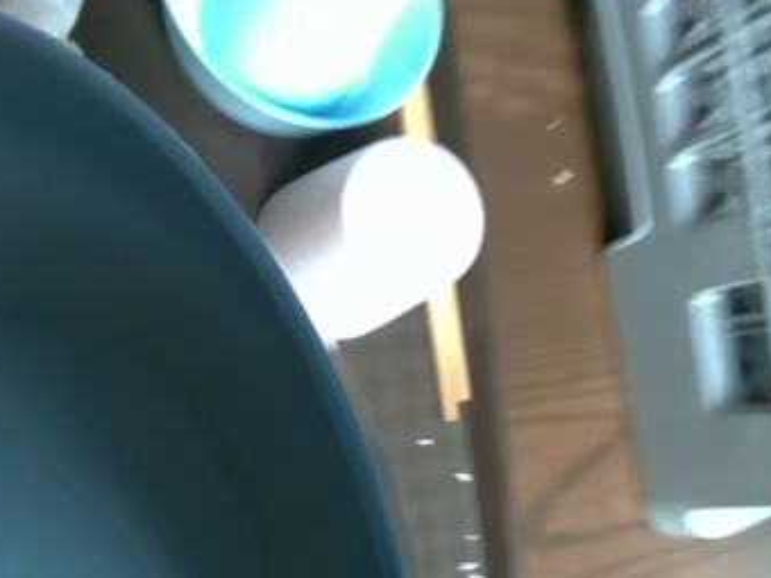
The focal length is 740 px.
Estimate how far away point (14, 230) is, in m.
0.123
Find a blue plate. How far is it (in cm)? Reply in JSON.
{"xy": [35, 551], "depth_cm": 13.8}
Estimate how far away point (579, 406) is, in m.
0.406
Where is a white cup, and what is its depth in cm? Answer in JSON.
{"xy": [373, 223], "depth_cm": 26.3}
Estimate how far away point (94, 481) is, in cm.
13.4
